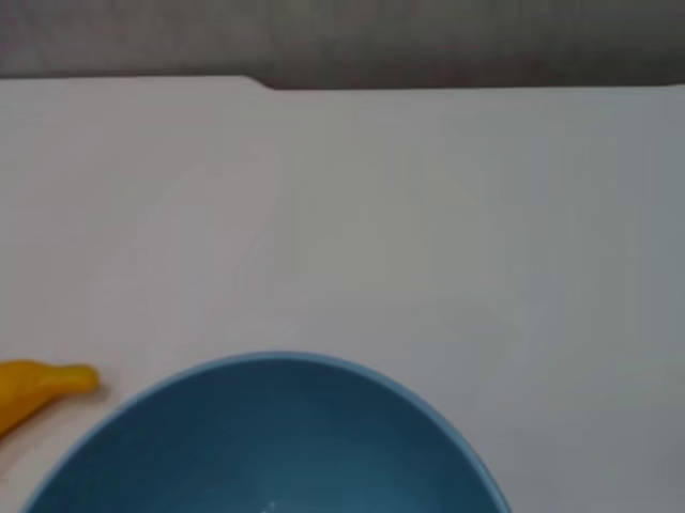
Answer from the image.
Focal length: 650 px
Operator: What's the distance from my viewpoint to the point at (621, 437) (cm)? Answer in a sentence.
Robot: The camera sees the point at (621, 437) at a depth of 27.4 cm.
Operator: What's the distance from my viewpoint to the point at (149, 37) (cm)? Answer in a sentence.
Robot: The camera sees the point at (149, 37) at a depth of 60.9 cm.
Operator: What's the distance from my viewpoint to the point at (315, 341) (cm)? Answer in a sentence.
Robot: The camera sees the point at (315, 341) at a depth of 35.0 cm.
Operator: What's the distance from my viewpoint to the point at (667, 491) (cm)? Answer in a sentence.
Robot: The camera sees the point at (667, 491) at a depth of 25.4 cm.
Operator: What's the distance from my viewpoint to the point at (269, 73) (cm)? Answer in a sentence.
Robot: The camera sees the point at (269, 73) at a depth of 58.3 cm.
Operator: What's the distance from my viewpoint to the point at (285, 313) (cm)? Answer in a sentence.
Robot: The camera sees the point at (285, 313) at a depth of 37.0 cm.
